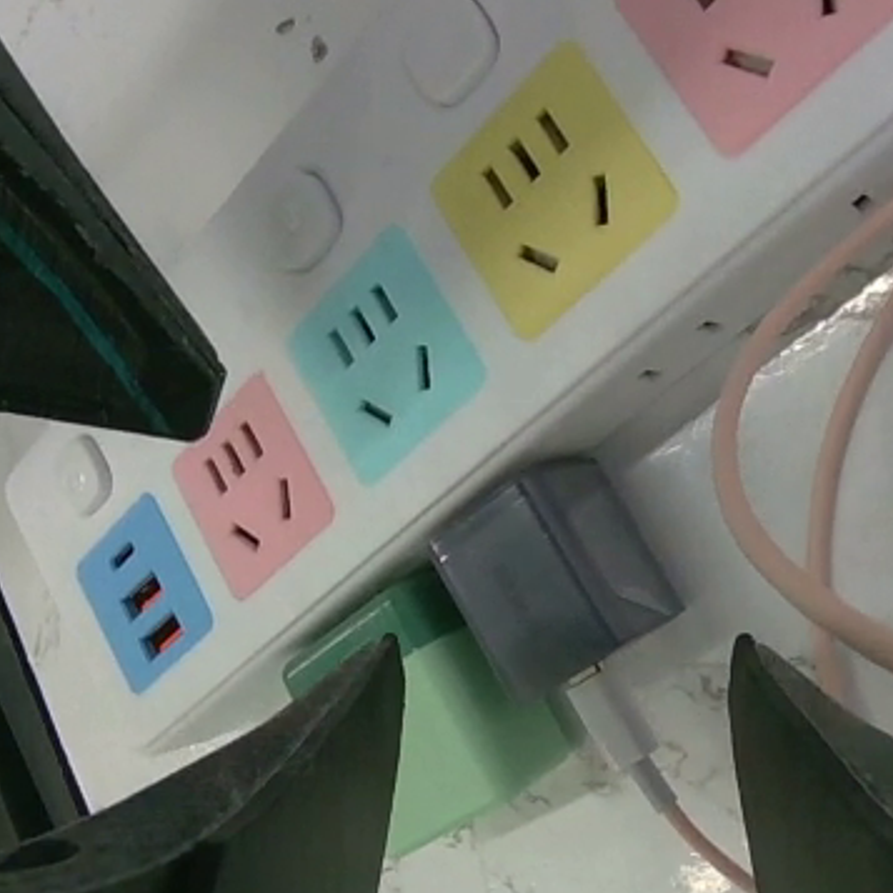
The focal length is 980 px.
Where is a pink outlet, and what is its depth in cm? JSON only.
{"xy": [256, 494], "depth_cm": 19.1}
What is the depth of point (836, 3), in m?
0.13
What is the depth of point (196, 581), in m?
0.20
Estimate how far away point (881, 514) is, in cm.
16.2
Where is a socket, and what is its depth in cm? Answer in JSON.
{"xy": [556, 193], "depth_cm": 15.2}
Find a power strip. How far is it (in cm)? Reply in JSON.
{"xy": [506, 233], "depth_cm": 15.7}
